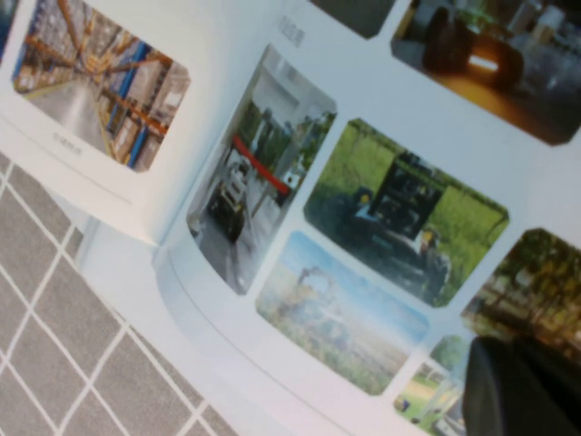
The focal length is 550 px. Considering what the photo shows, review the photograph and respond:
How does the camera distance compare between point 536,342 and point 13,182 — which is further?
point 13,182

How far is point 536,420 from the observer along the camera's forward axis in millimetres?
83

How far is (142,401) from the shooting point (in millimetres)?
237

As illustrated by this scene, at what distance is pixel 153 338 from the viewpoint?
22.7 centimetres

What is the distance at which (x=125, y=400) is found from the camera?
0.243 m

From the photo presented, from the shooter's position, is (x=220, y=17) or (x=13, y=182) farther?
(x=13, y=182)

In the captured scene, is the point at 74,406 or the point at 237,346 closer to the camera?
the point at 237,346

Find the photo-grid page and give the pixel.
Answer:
[399,218]

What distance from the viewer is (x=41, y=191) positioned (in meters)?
0.250

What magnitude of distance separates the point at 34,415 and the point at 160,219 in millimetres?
149

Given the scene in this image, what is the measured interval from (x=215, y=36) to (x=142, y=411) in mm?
158

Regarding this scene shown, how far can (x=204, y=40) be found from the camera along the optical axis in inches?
6.93

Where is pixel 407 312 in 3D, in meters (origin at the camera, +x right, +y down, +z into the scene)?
(0.027, 0.018, 0.124)

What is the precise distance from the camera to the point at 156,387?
9.14 inches

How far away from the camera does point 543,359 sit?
0.335 feet

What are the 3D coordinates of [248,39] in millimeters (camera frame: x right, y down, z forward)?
(-12, -58, 167)

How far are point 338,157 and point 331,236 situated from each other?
18 millimetres

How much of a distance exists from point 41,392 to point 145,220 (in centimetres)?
12.9
